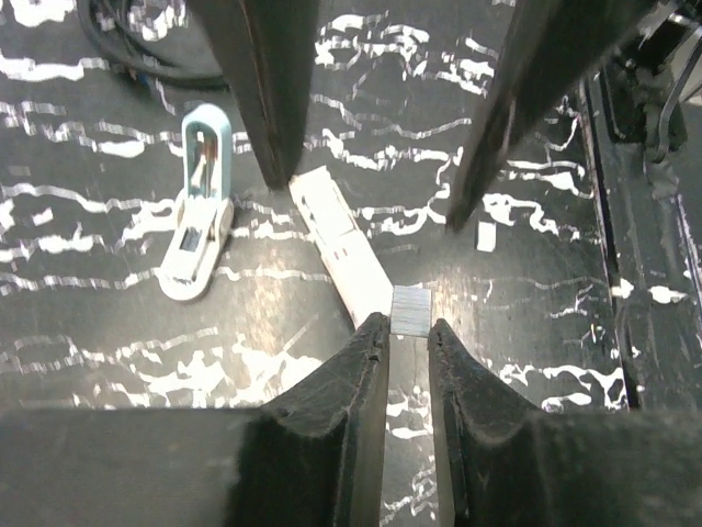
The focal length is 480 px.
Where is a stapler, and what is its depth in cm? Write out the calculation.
Location: (203, 214)
Opposite edges: (186, 300), (218, 107)
Size in the image = sqrt((218 - 186)^2 + (300 - 107)^2) = 196 px
Physical size ≈ 11.4 cm
Depth = focal length * physical size / size in the image = 480 * 11.4 / 196 = 27.9 cm
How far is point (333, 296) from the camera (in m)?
0.307
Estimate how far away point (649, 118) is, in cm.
39.6
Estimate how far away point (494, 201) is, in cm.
35.2
